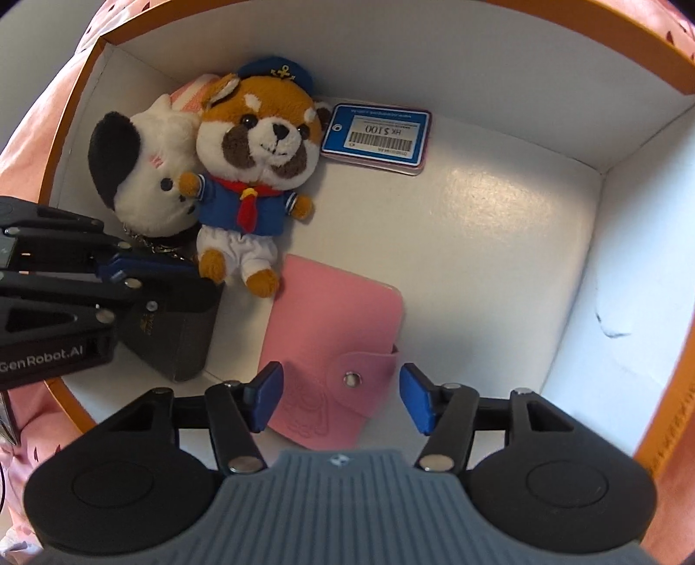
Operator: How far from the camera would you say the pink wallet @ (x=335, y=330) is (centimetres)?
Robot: It's roughly 18.3 centimetres from the lens.
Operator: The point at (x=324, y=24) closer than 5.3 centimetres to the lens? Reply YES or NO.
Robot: NO
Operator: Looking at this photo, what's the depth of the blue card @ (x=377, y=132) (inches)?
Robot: 6.8 inches from the camera.
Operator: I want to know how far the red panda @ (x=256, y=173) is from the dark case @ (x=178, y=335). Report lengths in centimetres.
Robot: That's roughly 11.5 centimetres.
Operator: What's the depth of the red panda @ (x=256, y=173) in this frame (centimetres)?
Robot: That's 15.8 centimetres.
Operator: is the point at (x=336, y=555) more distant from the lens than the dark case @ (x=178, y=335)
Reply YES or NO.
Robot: NO
